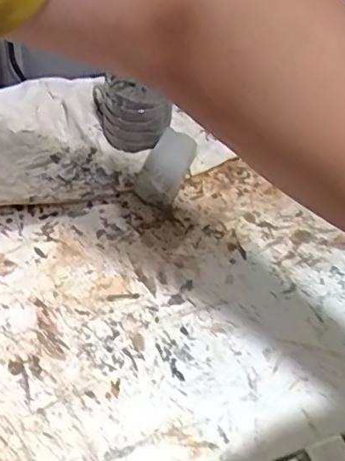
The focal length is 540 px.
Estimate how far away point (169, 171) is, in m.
0.455
